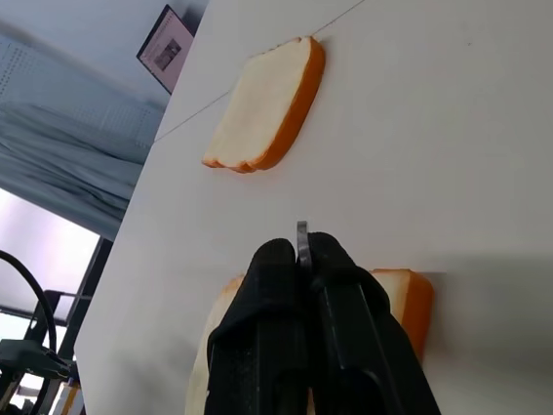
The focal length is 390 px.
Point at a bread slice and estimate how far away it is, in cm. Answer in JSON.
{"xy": [277, 85], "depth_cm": 27.7}
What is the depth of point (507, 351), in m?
0.104
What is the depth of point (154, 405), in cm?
28.4
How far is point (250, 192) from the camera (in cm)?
27.8
